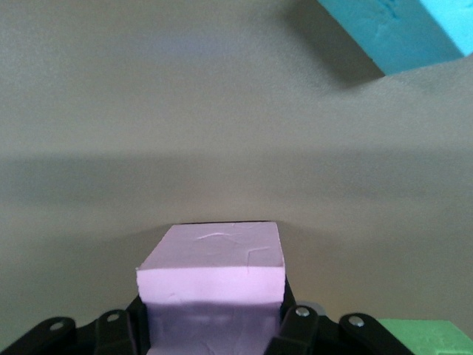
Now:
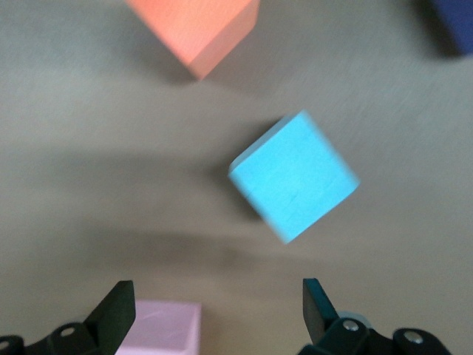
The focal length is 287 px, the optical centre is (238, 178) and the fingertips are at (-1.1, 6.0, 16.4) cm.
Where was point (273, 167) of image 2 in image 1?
out of view
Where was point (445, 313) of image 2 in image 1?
out of view
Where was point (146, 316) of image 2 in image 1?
[203, 237]
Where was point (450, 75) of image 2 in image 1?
out of view
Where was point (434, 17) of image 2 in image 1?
out of view
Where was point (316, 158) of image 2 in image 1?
out of view
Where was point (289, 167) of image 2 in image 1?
out of view
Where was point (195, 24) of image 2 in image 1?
out of view
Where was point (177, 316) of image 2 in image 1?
[250, 234]
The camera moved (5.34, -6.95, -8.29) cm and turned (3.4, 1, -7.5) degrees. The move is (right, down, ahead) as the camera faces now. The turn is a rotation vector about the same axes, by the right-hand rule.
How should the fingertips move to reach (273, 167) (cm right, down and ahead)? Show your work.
Same point in image 1: out of view, so can't triangulate
Estimated depth ~ 18.3 cm
Right of the camera = (x - centre x) * depth / focal length = (273 - 238) * 18.3 / 287 = 2.2 cm
Down from the camera = (y - centre y) * depth / focal length = (167 - 178) * 18.3 / 287 = -0.7 cm
From the fingertips = (right, down, depth) - fingertips = (2.2, -0.7, 18.3) - (-1.1, 6.0, 16.4) = (3.3, -6.7, 1.9) cm
Is that point where the fingertips would close? no
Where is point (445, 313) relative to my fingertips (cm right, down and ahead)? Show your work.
Same point in image 1: out of view, so can't triangulate
Estimated depth ~ 26.1 cm
Right of the camera ~ 19.1 cm
Down from the camera ~ 12.5 cm
From the fingertips = (right, down, depth) - fingertips = (19.1, 12.5, 26.1) - (-1.1, 6.0, 16.4) = (20.2, 6.5, 9.7) cm
Is that point where the fingertips would close? no
